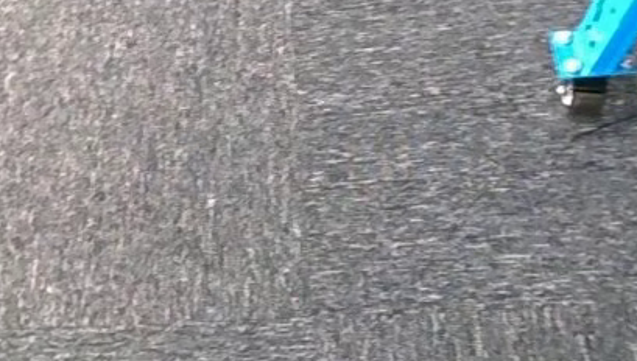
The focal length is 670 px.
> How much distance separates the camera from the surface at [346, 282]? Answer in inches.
10.4in
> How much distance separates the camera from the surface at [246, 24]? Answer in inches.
11.7in
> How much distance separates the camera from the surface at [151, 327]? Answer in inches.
10.3in
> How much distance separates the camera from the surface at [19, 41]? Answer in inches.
11.9in
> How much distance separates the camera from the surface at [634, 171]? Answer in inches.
10.7in
